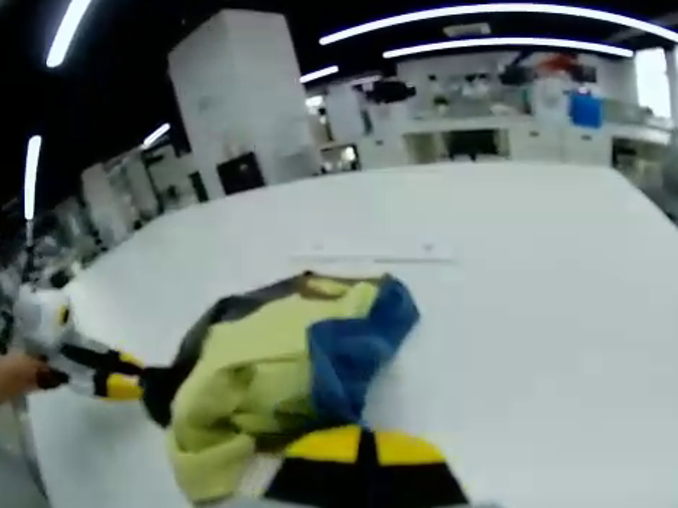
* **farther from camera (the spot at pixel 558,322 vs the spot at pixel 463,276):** the spot at pixel 463,276
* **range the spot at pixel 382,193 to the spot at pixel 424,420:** 62.4 cm
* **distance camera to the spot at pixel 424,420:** 20.4 cm
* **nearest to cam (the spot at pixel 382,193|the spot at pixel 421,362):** the spot at pixel 421,362
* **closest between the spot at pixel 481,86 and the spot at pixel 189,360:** the spot at pixel 189,360
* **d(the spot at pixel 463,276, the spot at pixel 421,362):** 14.7 cm
